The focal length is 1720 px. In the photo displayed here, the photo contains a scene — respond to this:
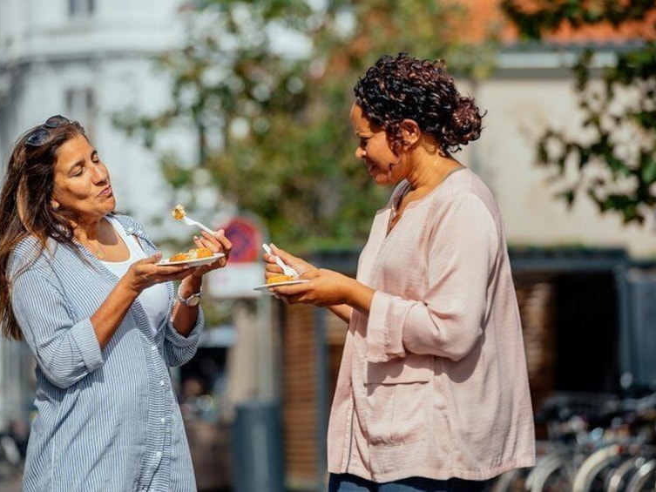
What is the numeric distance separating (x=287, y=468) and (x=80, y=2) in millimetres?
27308

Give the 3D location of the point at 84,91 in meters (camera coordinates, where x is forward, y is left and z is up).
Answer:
(43.45, 6.18, 3.91)

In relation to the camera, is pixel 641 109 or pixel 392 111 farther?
pixel 641 109

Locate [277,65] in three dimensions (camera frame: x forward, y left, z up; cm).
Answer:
(2390, 70, 251)

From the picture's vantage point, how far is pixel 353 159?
76.7 feet

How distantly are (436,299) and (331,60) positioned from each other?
19714mm

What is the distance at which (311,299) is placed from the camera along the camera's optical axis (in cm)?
454

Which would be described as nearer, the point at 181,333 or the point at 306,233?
the point at 181,333

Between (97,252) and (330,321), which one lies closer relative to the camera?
(97,252)

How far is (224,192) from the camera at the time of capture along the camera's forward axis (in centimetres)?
2329

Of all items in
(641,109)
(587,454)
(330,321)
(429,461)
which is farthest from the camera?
(330,321)

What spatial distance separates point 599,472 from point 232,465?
30.4 feet

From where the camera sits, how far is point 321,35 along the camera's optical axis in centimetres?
2364

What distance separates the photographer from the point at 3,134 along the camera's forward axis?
4877 cm

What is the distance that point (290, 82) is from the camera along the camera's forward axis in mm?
24075

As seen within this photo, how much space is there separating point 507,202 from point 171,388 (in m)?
23.5

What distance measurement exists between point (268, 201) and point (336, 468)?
61.8ft

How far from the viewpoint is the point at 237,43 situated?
2360cm

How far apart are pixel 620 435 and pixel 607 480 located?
112 centimetres

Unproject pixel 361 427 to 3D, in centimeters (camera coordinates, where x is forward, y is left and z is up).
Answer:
(461, -9, -49)

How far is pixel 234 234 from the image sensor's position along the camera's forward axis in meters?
18.6

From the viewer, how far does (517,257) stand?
18.4 meters

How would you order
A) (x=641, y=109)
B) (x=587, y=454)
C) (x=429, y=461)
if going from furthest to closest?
(x=587, y=454) → (x=641, y=109) → (x=429, y=461)
